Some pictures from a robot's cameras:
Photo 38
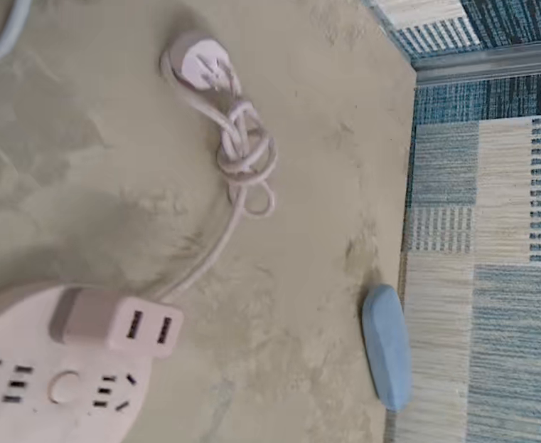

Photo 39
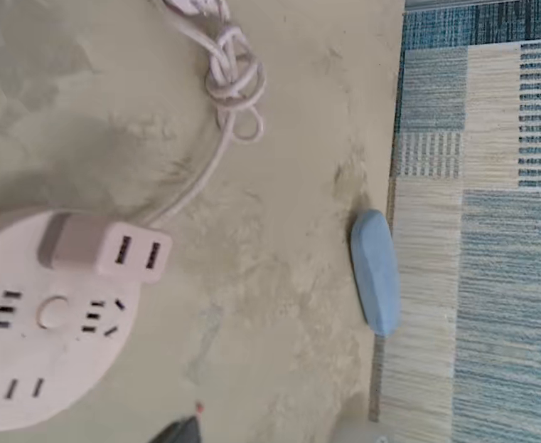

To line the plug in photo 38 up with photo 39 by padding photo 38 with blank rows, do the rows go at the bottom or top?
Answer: bottom
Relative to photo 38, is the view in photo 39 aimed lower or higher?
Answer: lower
